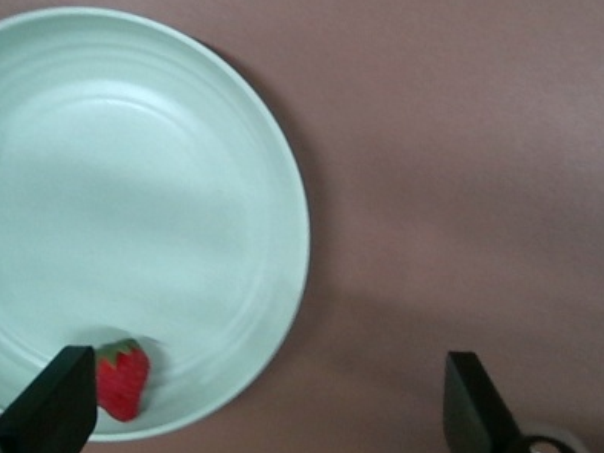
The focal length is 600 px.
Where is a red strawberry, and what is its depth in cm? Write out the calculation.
Location: (121, 360)
Edge pixels: (122, 340), (124, 421)
Apparent size = √((124 − 122)² + (421 − 340)²) = 81 px
Real size ≈ 3.7 cm
Depth = focal length × real size ÷ apparent size = 600 × 3.7 ÷ 81 = 27.4 cm
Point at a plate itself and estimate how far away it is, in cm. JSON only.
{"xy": [86, 184], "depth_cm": 28.6}
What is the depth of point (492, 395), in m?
0.126
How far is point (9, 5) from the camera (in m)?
0.280
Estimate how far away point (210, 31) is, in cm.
27.8
